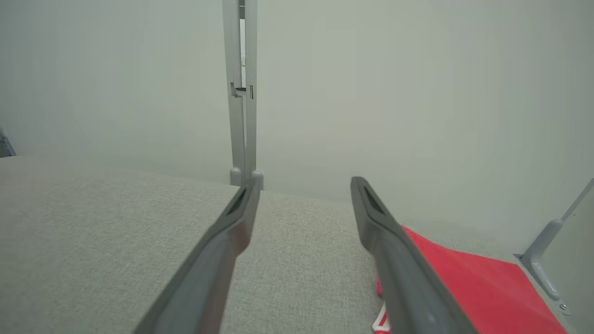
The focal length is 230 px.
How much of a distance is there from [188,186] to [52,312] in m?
0.236

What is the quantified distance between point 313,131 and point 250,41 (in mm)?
278

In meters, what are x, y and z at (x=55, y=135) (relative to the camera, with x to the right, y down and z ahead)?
(-0.870, -0.112, 0.792)

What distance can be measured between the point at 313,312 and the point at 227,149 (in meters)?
0.571

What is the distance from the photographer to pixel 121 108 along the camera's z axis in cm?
70.4

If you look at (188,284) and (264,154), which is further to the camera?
(264,154)

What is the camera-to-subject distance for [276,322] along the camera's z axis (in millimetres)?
223

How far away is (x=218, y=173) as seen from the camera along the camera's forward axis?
2.503 feet

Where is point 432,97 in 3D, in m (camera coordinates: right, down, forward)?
(0.333, -0.169, 0.555)

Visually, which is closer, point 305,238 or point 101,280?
point 101,280

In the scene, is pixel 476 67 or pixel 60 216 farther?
pixel 476 67

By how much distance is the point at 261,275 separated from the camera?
0.266m

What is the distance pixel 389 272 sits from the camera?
0.220ft

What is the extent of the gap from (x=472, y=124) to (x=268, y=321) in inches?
25.22

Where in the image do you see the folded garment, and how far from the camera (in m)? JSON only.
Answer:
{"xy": [464, 288], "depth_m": 0.245}

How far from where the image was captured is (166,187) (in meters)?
0.401

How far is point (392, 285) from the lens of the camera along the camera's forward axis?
0.212 ft

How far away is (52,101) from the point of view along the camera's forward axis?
2.399ft
